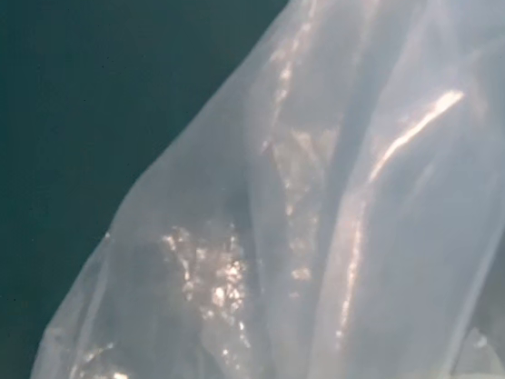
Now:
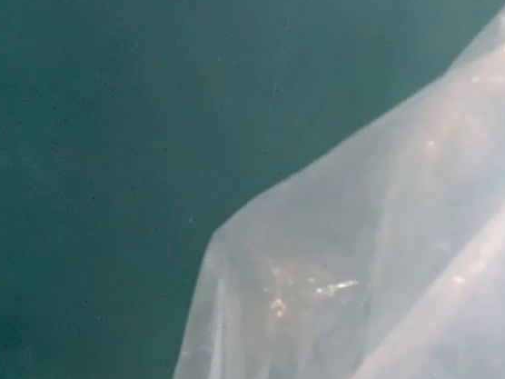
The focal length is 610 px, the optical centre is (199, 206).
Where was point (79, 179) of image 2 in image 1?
out of view
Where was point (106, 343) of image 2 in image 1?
out of view
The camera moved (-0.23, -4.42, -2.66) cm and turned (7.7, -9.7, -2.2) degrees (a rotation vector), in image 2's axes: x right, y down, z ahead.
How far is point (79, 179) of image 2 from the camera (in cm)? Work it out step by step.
Same point in image 1: out of view, so can't triangulate
Estimated depth: about 11.7 cm
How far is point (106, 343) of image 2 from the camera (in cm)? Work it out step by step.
Same point in image 1: out of view, so can't triangulate
Estimated depth: about 12.3 cm
